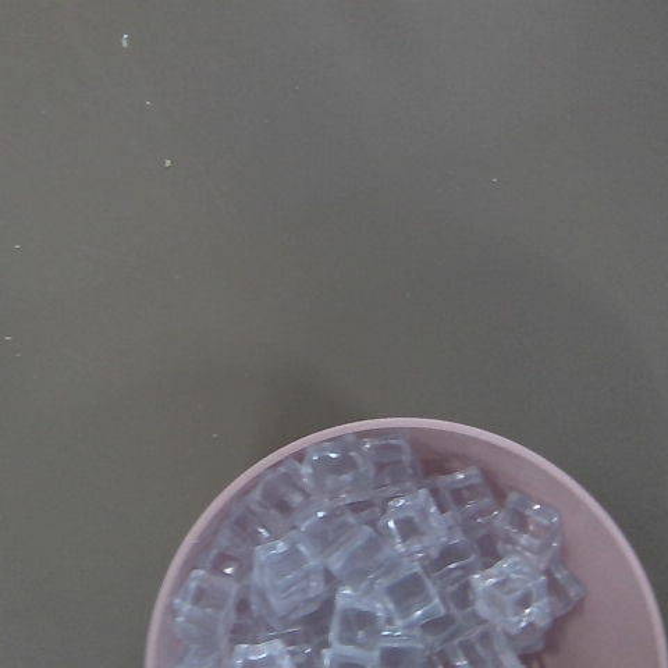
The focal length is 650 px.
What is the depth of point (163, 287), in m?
0.34
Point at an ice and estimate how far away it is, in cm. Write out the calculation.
Location: (526, 525)
Edges: (518, 553), (540, 502)
Apparent size = √((540 − 518)² + (553 − 502)²) = 56 px
Real size ≈ 2.5 cm
Distance = focal length × real size ÷ apparent size = 650 × 2.5 ÷ 56 = 29.0 cm
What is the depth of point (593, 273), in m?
0.35
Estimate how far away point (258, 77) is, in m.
0.35
